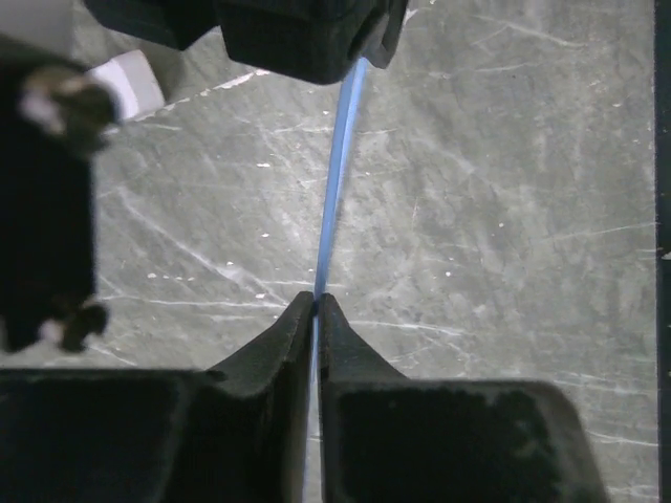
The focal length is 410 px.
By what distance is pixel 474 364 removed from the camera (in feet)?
0.964

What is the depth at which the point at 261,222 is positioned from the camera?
268mm

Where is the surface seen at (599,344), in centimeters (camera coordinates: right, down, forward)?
(17.6, 6.0, 27.1)

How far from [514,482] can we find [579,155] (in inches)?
9.17

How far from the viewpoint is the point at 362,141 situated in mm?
234

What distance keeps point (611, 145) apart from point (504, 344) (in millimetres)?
141

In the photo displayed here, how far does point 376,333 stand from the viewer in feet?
0.966

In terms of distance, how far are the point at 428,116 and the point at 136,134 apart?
0.577ft

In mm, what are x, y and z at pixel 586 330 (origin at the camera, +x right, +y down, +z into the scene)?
(166, 50, 268)

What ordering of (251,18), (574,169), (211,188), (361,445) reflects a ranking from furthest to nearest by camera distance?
1. (211,188)
2. (574,169)
3. (251,18)
4. (361,445)

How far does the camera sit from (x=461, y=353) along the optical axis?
29.1 centimetres

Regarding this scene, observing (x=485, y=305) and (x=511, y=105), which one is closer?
(x=511, y=105)

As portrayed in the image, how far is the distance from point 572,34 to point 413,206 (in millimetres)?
115

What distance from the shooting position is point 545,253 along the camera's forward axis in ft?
0.813

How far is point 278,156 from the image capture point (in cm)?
24.5

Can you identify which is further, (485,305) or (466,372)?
(466,372)

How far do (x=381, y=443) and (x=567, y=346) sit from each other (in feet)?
0.954

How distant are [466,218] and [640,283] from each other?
0.114 metres

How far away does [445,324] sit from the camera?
0.925ft

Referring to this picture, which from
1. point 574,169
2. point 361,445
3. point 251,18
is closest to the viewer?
point 361,445

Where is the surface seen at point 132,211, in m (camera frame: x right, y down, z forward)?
(-0.138, -0.029, 0.279)

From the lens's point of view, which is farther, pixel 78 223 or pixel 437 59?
pixel 437 59

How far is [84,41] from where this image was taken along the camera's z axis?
23.1 centimetres
